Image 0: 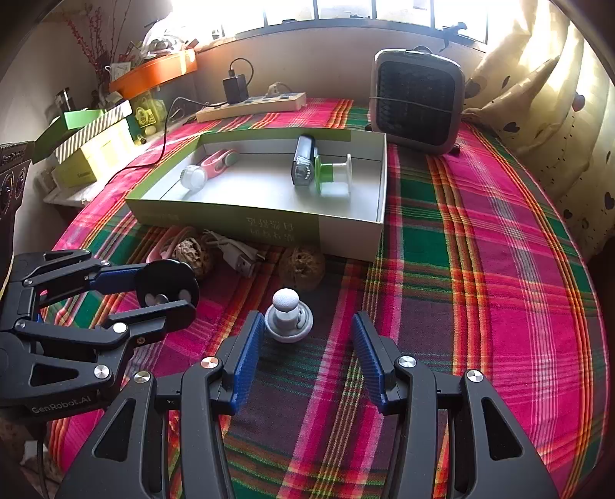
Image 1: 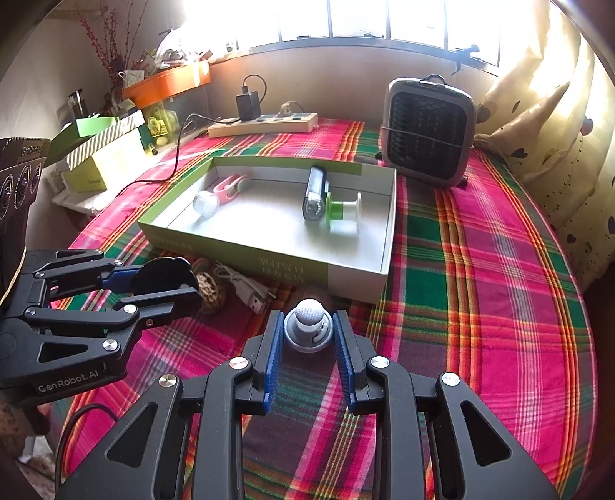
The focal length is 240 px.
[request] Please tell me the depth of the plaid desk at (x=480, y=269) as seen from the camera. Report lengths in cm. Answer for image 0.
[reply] 14.2 centimeters
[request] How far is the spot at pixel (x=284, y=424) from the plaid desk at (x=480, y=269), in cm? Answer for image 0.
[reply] 16.6 centimeters
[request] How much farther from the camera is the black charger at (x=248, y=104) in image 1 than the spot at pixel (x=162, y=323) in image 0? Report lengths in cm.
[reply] 32.3 centimeters
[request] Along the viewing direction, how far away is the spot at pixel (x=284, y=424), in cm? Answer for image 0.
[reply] 9.7 centimeters
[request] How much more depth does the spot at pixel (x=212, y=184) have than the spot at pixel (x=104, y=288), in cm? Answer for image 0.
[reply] 12.7 centimeters
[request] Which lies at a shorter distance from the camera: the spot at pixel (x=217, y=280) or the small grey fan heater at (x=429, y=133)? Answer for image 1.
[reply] The spot at pixel (x=217, y=280)
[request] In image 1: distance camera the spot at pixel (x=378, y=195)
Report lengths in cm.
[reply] 24.8 centimeters
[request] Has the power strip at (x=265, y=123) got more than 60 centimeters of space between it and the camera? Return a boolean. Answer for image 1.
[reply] False
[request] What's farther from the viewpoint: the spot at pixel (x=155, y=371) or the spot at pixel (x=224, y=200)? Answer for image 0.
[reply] The spot at pixel (x=224, y=200)
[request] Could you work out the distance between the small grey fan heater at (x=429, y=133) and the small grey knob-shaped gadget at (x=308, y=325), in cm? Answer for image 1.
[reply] 25.5 centimeters
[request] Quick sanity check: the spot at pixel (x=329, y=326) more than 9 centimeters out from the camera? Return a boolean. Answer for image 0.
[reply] True
